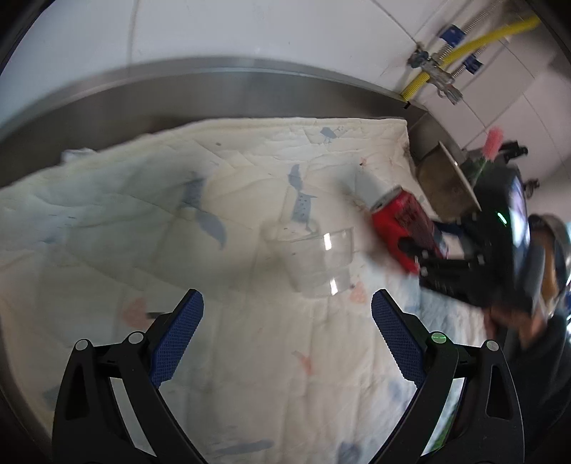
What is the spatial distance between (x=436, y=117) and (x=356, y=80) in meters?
0.397

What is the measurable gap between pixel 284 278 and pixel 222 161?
0.121 meters

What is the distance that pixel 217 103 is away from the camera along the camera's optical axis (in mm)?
141

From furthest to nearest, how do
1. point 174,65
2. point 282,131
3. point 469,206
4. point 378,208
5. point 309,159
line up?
point 469,206 → point 309,159 → point 378,208 → point 282,131 → point 174,65

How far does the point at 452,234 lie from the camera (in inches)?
8.70

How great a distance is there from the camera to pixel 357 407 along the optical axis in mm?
158

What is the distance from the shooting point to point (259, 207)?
21.4 cm

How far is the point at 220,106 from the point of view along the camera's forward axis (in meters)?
0.146

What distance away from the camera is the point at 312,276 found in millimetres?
205

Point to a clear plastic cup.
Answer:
(317, 260)

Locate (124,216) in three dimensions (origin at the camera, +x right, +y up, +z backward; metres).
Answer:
(-0.133, 0.012, -0.143)

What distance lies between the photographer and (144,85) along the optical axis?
0.295 feet

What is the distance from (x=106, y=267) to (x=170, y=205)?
0.256ft

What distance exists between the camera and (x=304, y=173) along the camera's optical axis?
26.3 centimetres

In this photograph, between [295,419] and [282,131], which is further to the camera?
[282,131]

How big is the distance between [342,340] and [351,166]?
0.245 meters

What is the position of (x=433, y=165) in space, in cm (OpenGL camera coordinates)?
(30.3, 13.6, -37.1)

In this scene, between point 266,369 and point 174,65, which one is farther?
point 266,369
